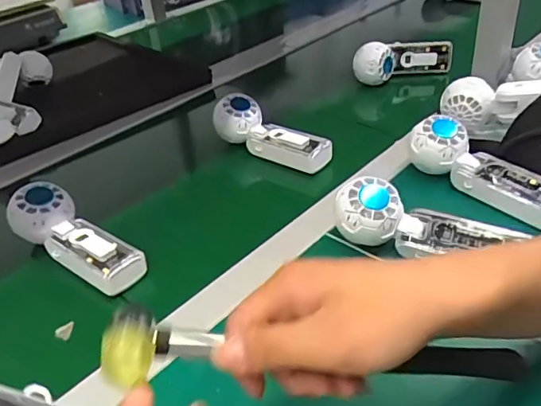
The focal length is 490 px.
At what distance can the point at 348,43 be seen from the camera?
1.149 metres

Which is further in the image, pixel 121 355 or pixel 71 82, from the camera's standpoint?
pixel 71 82

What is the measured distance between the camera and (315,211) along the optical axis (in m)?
0.496

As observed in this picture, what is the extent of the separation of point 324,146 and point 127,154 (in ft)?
1.397

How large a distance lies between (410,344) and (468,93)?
0.430 m

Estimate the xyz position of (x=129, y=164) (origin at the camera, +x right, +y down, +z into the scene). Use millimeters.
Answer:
(-253, -69, 882)

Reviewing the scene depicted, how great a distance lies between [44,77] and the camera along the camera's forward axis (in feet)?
2.785

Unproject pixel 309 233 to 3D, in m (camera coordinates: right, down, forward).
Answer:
(0.040, 0.031, 0.496)

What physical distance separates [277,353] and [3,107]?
624 mm

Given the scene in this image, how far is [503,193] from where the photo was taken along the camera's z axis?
0.482 m

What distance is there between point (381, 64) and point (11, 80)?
1.944 ft

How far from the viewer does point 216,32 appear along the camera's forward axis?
1478 millimetres

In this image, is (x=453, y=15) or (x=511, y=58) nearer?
(x=511, y=58)

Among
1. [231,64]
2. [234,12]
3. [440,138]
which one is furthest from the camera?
[234,12]

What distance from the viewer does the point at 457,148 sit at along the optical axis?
515 mm

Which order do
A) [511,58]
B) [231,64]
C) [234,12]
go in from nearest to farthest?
[511,58]
[231,64]
[234,12]

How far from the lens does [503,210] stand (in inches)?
19.03

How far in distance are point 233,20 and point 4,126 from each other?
0.923 meters

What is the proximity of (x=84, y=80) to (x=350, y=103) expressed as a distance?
1.530ft

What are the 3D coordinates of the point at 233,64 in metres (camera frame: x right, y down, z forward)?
(-0.083, -0.309, 1.102)

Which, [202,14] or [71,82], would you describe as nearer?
[71,82]

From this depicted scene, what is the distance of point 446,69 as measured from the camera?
78.5cm

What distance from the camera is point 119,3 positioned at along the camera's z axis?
4.006 ft
